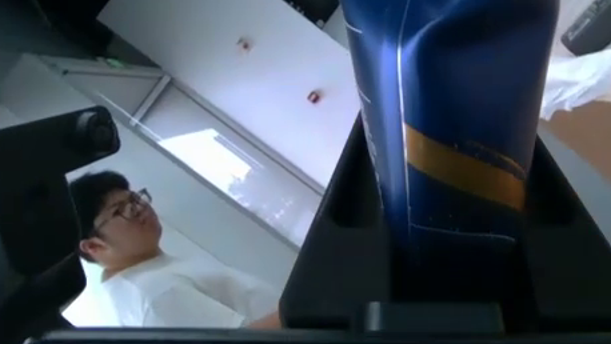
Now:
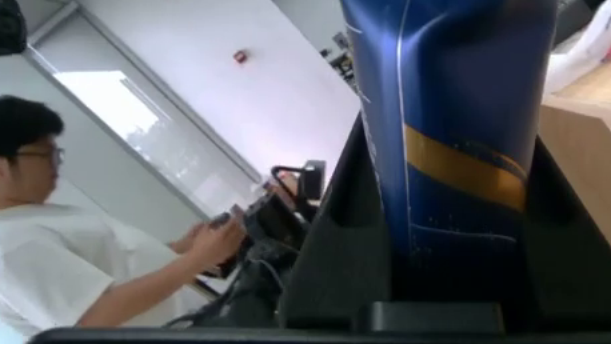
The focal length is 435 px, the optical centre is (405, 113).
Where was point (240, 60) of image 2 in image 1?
[314, 100]
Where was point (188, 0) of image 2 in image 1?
[260, 54]
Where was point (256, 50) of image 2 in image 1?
[327, 88]
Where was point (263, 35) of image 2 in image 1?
[330, 74]
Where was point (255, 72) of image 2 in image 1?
[328, 109]
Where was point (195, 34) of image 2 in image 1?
[270, 83]
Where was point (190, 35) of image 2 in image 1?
[266, 85]
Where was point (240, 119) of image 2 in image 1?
[323, 155]
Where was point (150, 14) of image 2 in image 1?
[229, 73]
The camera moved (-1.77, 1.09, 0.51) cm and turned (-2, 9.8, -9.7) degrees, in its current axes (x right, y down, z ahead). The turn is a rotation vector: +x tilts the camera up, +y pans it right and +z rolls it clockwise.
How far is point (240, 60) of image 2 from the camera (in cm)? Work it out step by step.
In image 1: (314, 100)
Lens distortion: small
Without the rotation = (314, 100) rotated by (2, -9.8, 9.7) degrees = (238, 61)
Parallax in x = 238 - 240 = -2 px, too small to triangulate
Depth ≈ 311.8 cm
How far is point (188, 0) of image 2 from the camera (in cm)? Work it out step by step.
In image 1: (260, 54)
Lens distortion: small
Without the rotation = (260, 54) rotated by (2, -9.8, 9.7) degrees = (185, 1)
Parallax in x = 185 - 188 = -3 px, too small to triangulate
Depth ≈ 300.2 cm
